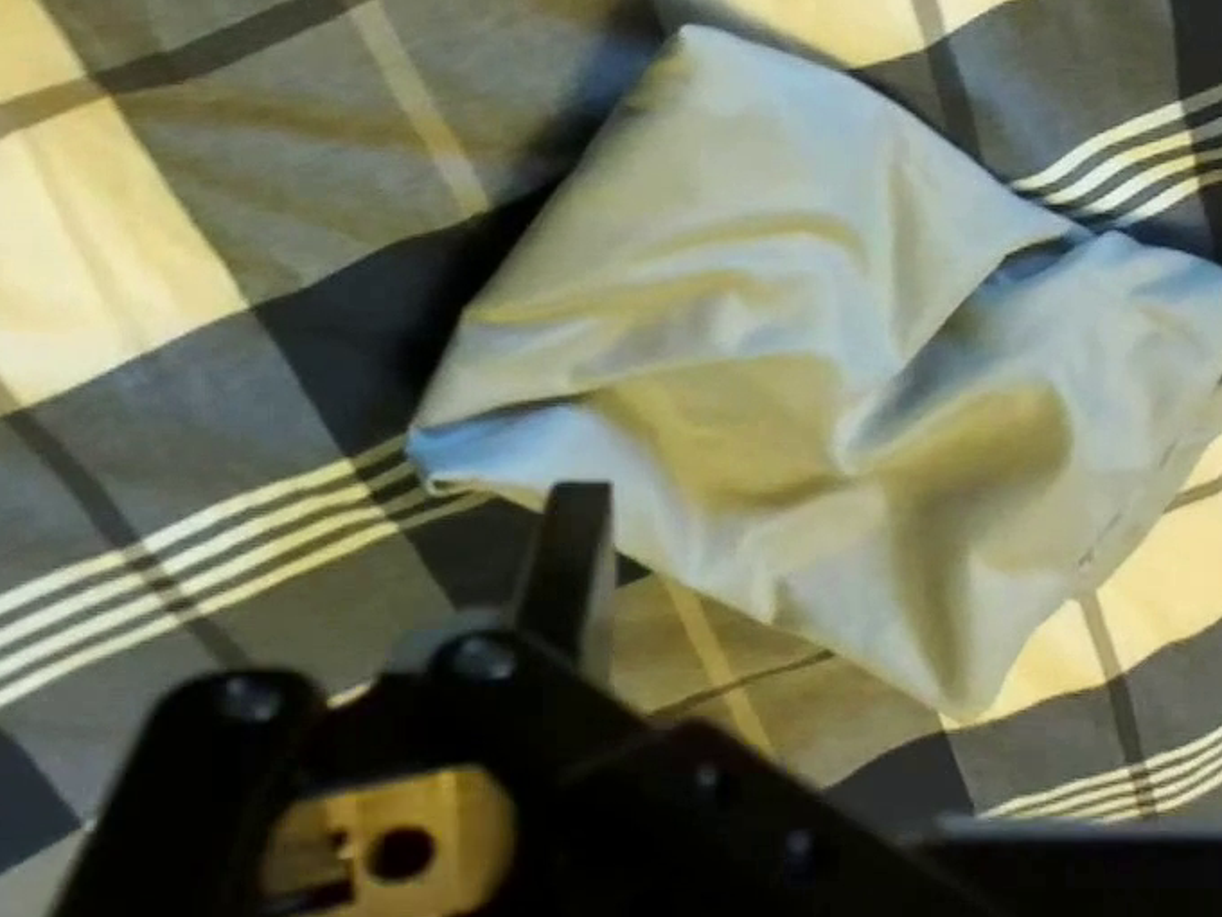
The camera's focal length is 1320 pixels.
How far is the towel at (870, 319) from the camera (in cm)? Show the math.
Actual size ≈ 17.3 cm
Edges: (730, 604), (955, 148)
Size in pixels = sqrt((955 - 730)^2 + (604 - 148)^2) = 508 px
Distance from the camera = focal length * actual size / size in pixels = 1320 * 17.3 / 508 = 45.0 cm
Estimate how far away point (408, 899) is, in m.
0.12
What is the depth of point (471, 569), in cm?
47.1
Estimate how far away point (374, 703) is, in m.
0.12
